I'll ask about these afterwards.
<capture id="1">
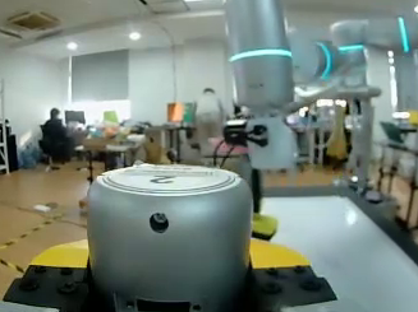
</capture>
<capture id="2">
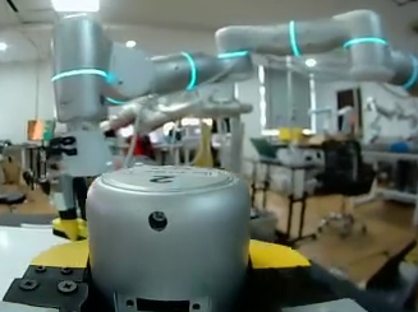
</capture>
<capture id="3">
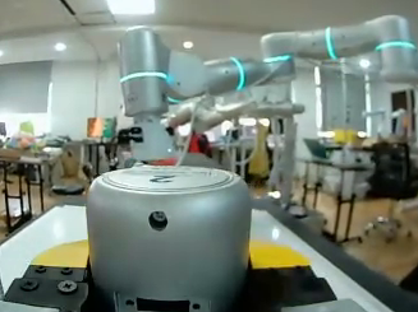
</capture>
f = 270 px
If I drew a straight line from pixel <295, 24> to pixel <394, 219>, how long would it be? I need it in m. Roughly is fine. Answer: The distance from pixel <295, 24> to pixel <394, 219> is 3.1m.
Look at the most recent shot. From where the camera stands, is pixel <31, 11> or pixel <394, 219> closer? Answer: Between pixel <394, 219> and pixel <31, 11>, the nearer to the camera turns out to be pixel <394, 219>.
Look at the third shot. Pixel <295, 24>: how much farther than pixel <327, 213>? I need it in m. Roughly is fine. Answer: With pixel <327, 213> set to zero depth, pixel <295, 24> sits at 0.8m.
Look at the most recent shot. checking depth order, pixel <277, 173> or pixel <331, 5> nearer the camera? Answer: Of pixel <277, 173> and pixel <331, 5>, the one in front from the camera's view is pixel <277, 173>.
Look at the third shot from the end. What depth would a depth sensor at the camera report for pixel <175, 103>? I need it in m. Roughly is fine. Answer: The camera is separated from pixel <175, 103> by 4.9m.
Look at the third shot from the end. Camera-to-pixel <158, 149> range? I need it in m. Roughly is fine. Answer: The camera depth at pixel <158, 149> is 3.7m.
